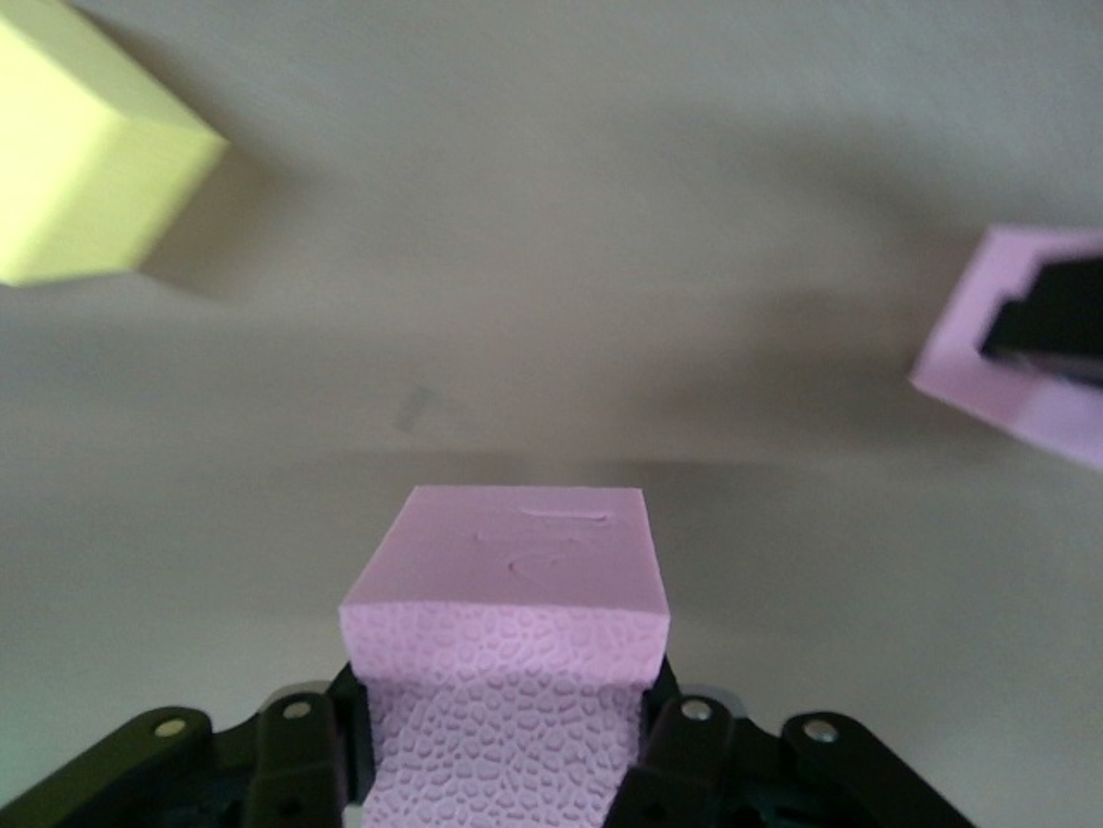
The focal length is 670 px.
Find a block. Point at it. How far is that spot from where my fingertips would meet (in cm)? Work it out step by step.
Where the fingertips would meet: at (515, 674), depth ~ 16.4 cm
Block: at (105, 156), depth ~ 18.2 cm
Forward = object depth - fingertip depth = 18.2 - 16.4 = 1.8 cm
Right of the fingertips ~ -11.4 cm
Down from the fingertips ~ -13.5 cm
Straight-line distance = sqrt(forward**2 + right**2 + down**2) = sqrt(1.8**2 + (-11.4)**2 + (-13.5)**2) = 17.8 cm
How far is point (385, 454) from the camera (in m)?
0.265
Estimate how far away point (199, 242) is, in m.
0.240
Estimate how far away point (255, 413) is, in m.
0.259
